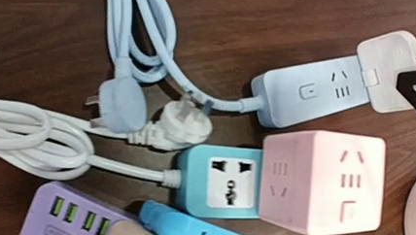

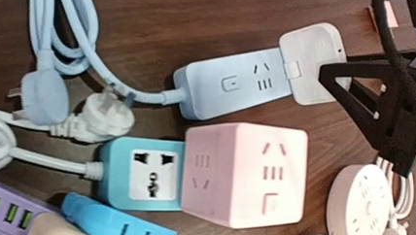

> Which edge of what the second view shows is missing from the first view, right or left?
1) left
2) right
2
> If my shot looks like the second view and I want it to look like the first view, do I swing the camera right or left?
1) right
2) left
2
